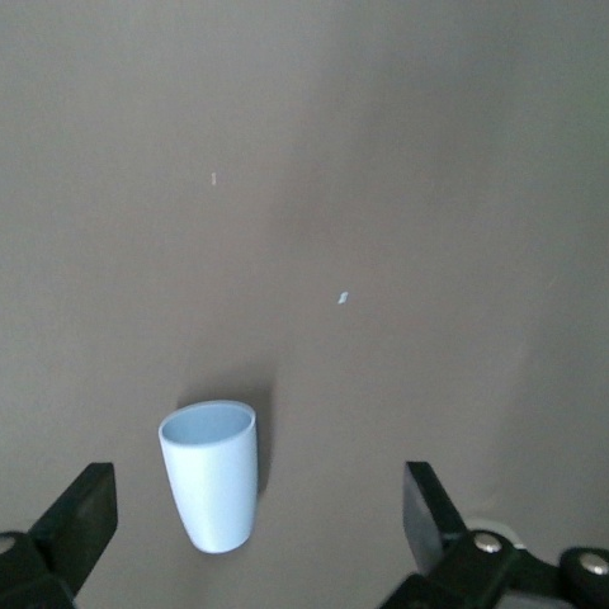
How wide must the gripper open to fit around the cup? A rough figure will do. 76 mm
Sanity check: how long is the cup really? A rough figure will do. 131 mm
